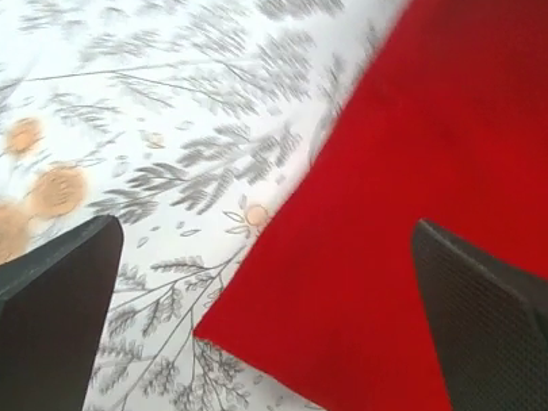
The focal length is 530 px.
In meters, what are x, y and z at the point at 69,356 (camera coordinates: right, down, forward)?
(-0.044, 0.033, 0.117)

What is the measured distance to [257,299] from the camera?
242 mm

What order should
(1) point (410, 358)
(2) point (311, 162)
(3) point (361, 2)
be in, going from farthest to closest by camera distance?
(3) point (361, 2), (2) point (311, 162), (1) point (410, 358)

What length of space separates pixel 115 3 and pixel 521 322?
281 millimetres

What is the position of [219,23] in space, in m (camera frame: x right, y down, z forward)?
(-0.030, -0.100, 0.285)

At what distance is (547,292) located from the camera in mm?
94

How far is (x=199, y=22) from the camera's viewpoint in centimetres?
28.6

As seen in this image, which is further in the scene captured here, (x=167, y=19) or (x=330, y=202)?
(x=167, y=19)

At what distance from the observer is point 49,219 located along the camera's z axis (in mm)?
268

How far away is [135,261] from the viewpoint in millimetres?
258

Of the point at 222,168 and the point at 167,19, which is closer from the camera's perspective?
the point at 222,168

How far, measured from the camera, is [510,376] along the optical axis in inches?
3.57

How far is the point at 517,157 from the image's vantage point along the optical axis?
0.244 meters

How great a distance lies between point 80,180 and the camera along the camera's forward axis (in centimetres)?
27.1

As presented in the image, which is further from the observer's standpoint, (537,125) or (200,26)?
(200,26)

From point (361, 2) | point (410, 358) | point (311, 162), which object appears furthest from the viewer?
point (361, 2)

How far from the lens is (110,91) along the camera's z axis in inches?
11.08

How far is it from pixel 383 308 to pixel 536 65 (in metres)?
0.137

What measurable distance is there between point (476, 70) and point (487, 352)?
0.188 meters

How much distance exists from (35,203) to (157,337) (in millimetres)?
95

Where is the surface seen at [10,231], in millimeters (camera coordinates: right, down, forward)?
(-134, 13, 268)

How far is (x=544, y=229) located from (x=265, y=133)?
13.6 centimetres

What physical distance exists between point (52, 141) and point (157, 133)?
0.058m
